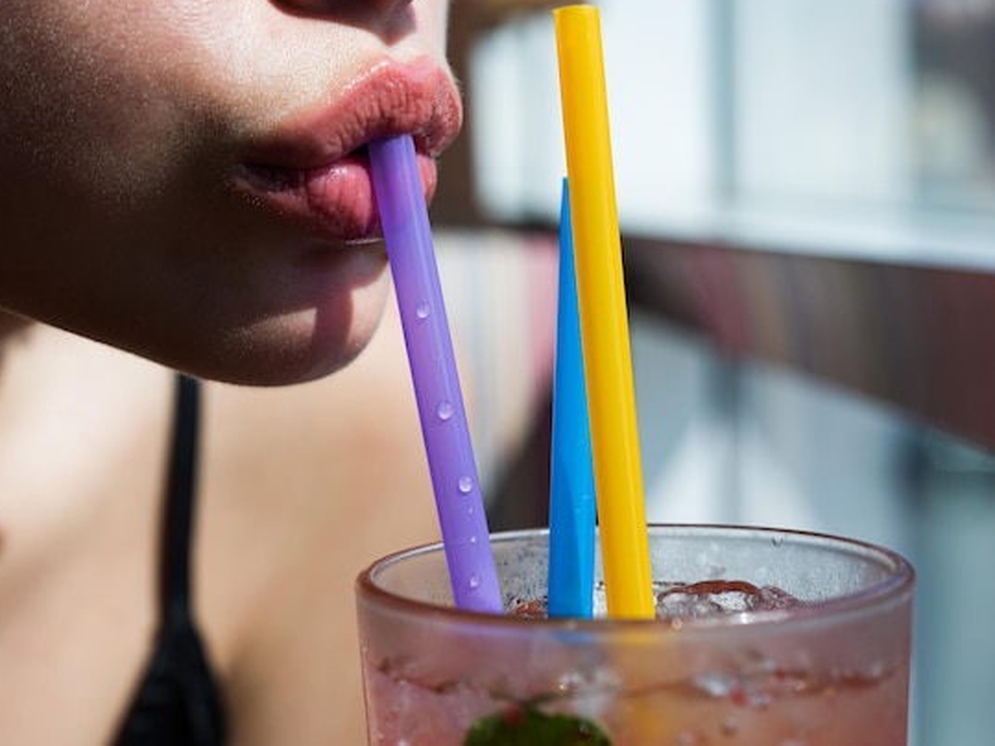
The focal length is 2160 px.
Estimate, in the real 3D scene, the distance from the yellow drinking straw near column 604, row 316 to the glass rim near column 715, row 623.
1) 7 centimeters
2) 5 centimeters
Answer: 2
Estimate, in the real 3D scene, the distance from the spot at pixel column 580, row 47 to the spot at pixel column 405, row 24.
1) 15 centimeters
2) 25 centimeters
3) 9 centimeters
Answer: 3
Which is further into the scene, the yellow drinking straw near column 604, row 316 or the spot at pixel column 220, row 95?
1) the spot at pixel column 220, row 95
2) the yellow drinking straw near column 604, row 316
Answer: 1
